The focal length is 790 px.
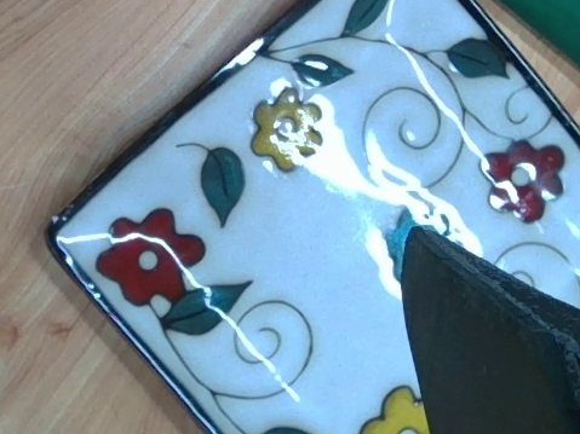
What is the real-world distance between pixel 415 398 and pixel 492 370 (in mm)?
255

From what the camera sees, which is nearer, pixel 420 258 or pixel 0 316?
pixel 420 258

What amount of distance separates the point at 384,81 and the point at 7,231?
0.175 metres

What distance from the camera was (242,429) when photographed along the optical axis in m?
0.328

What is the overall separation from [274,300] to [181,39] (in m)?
0.119

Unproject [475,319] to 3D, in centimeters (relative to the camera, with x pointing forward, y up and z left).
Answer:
(11.8, -1.4, -2.6)

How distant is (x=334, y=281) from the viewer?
347mm

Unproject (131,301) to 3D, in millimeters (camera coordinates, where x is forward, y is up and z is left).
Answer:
(312, -34, 64)

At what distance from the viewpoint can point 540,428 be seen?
98 mm

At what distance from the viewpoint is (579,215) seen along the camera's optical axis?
0.379 m

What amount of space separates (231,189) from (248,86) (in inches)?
1.73

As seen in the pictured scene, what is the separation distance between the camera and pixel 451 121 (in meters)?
0.363

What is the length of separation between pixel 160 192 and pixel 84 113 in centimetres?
4.8

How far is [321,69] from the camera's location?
34.2 centimetres

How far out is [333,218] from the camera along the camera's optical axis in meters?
0.347

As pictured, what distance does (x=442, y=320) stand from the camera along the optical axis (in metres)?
0.131

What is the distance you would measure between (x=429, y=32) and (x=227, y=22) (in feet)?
0.297

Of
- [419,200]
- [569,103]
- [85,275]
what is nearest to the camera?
[85,275]

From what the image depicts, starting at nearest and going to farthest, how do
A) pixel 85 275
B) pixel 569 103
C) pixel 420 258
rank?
pixel 420 258, pixel 85 275, pixel 569 103

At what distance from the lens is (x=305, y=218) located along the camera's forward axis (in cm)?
34.3

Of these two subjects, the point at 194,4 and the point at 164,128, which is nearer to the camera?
the point at 164,128

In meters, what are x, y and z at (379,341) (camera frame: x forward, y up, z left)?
(0.354, -0.053, -0.037)

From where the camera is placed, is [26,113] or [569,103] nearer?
[26,113]
